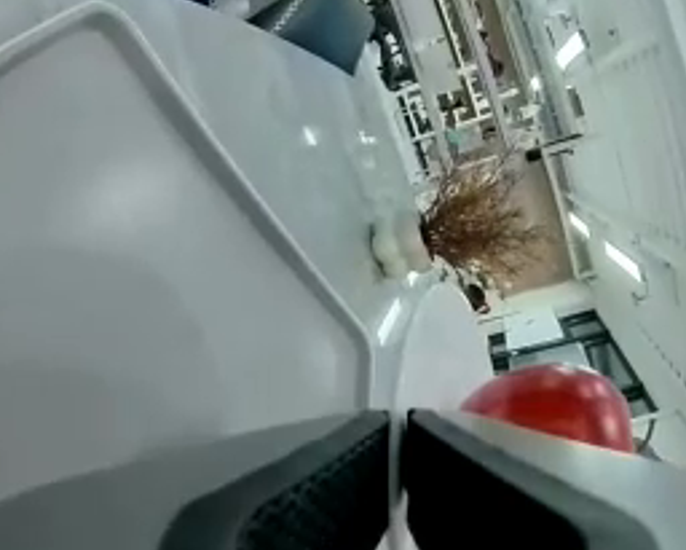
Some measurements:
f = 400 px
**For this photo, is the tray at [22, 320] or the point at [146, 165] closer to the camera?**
The tray at [22, 320].

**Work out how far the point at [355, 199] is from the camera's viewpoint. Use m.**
Approx. 0.598 metres.

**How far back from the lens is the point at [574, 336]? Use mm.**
Approx. 4791 millimetres.

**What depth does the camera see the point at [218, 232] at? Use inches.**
Approx. 10.9 inches.

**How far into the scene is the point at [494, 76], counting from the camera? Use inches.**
Approx. 85.6 inches.

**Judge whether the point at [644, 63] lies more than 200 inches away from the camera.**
No.

